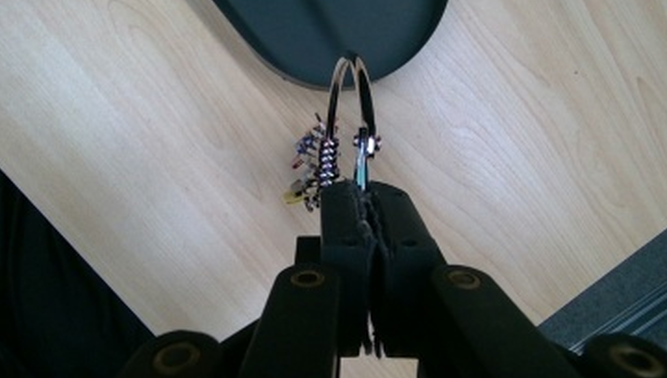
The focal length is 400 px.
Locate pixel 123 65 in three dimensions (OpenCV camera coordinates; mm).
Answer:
(-150, -88, 286)

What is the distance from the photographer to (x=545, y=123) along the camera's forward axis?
32.3cm

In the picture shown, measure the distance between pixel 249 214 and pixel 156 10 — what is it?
0.520 feet

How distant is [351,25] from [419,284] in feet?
0.838

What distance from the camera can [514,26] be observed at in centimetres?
31.1

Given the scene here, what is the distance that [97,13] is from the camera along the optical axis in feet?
0.918

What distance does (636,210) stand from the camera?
0.342 meters

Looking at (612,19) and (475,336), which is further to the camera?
(612,19)

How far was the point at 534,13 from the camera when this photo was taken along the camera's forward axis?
312mm

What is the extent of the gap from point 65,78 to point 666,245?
5.315ft

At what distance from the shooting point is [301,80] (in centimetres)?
27.7

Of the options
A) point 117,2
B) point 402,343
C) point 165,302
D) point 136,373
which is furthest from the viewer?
point 165,302

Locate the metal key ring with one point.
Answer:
[349, 91]

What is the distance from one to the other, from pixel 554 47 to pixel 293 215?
24.1 cm

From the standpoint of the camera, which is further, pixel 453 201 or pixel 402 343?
pixel 453 201

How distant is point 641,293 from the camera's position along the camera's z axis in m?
1.296

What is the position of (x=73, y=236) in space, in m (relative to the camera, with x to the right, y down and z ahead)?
(-0.195, 0.035, 0.295)

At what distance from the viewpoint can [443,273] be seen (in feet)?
0.243
